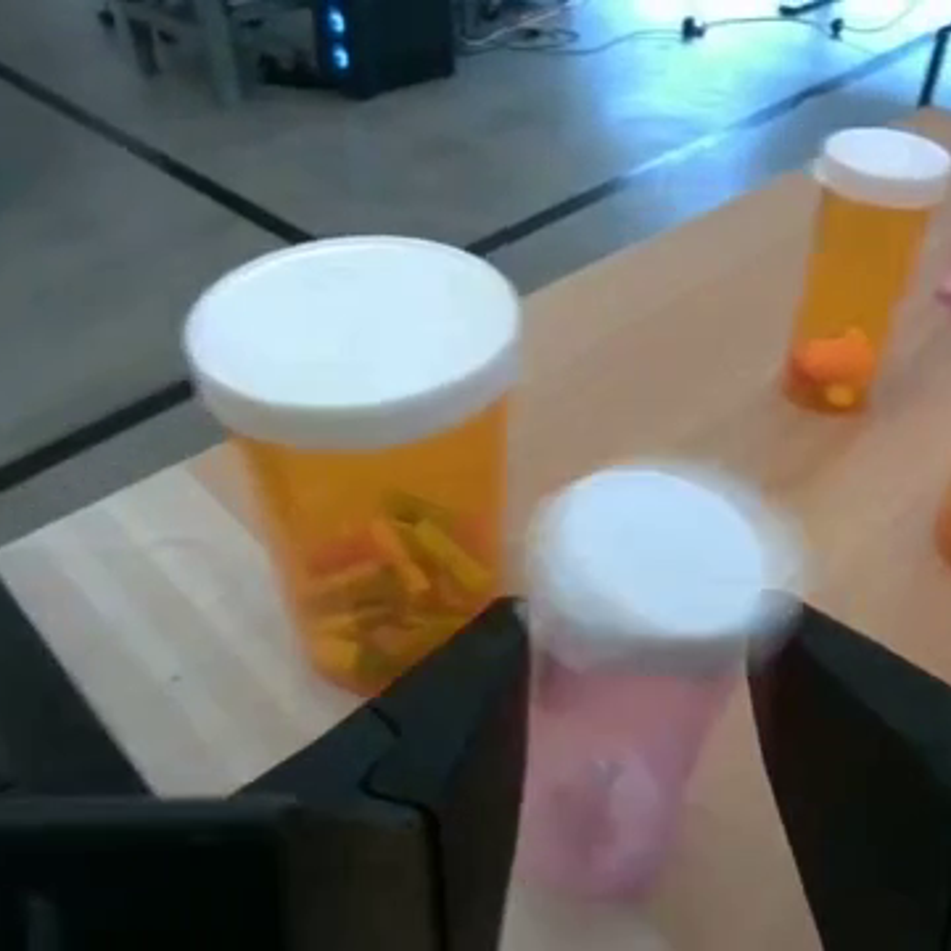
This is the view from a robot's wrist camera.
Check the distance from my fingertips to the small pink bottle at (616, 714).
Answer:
Close to 1.6 cm.
